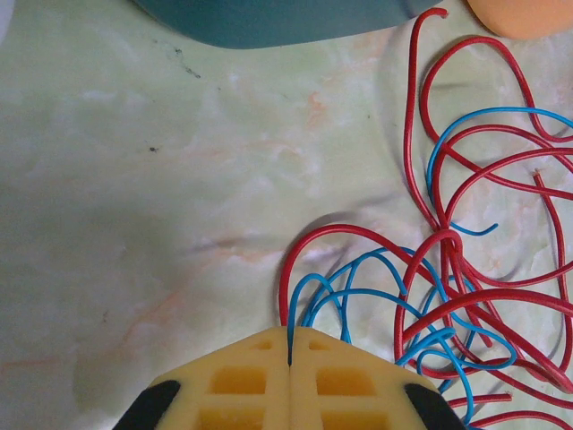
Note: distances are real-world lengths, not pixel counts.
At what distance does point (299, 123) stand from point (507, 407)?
0.185m

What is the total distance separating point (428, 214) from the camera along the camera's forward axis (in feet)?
0.536

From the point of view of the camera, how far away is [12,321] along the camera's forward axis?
9.3 cm

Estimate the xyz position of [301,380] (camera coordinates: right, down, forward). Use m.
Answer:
(0.003, 0.030, 0.063)

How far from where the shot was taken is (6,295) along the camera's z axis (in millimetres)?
93

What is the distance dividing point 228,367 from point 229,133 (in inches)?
3.19

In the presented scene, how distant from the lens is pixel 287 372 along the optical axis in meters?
0.066

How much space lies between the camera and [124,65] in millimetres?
109

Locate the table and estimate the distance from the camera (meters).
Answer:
(134,179), 0.109 meters

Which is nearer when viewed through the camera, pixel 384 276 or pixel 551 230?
pixel 384 276

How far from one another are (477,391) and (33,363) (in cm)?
19.1

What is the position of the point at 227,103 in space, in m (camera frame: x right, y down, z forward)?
(-0.021, -0.039, 0.124)

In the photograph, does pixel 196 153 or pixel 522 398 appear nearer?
pixel 196 153

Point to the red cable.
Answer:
(495,167)

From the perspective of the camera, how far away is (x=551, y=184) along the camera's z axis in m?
0.217

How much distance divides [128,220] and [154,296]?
0.082 feet

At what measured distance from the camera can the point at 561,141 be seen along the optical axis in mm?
221

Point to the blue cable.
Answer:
(349,279)

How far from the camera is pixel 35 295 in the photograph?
0.096 meters

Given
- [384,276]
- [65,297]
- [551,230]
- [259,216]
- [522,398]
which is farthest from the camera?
[551,230]
